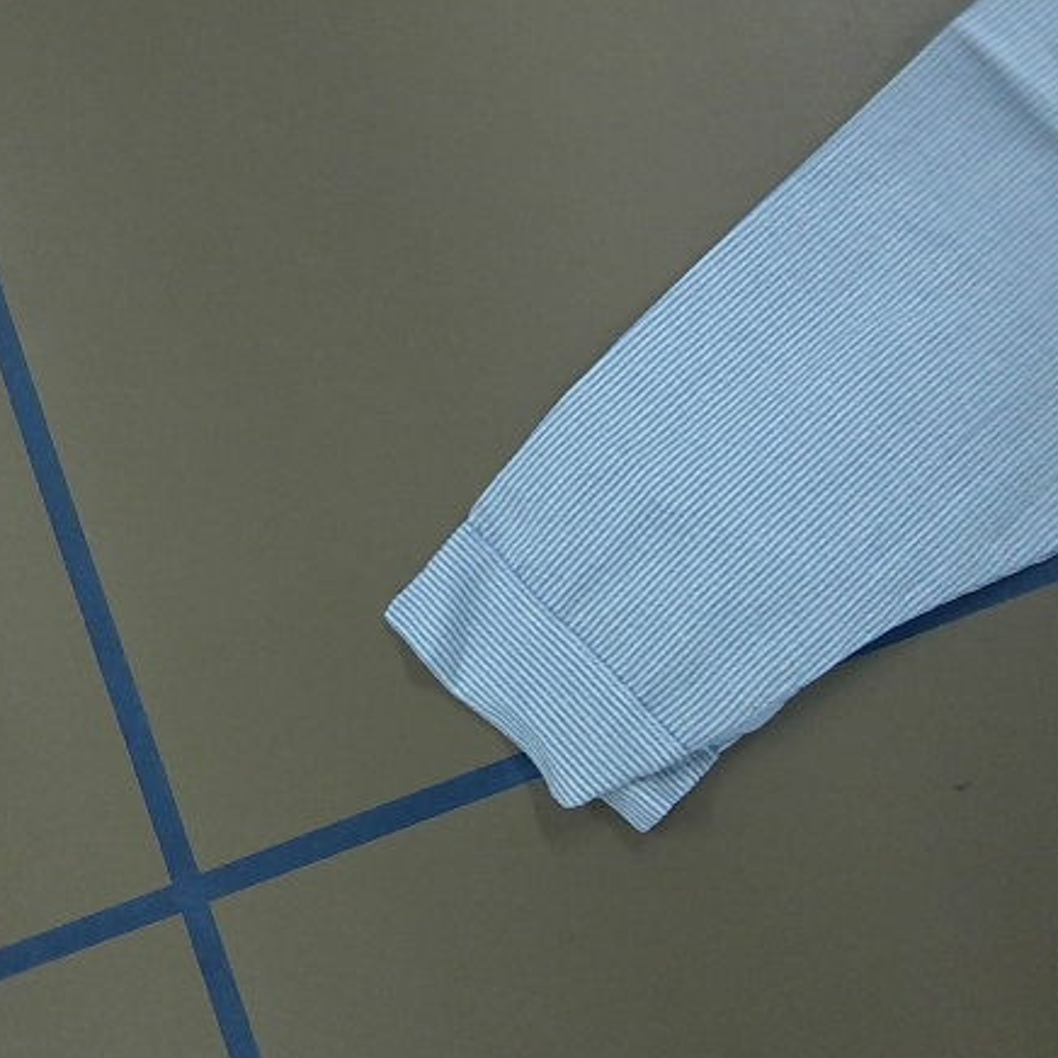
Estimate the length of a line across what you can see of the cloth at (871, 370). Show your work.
Physical span ~ 15.0 cm
Edge pixels: (737, 229), (1046, 555)
Span in pixels = sqrt((1046 - 737)**2 + (555 - 229)**2) = 449 px
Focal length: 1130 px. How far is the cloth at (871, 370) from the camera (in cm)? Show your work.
Depth = focal length * physical span / span in pixels = 1130 * 15.0 / 449 = 37.8 cm
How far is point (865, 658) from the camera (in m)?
0.38
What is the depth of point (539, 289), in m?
0.40
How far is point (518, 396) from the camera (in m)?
0.40
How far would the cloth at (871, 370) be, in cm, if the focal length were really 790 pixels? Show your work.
Depth = focal length * physical span / span in pixels = 790 * 15.0 / 449 = 26.4 cm
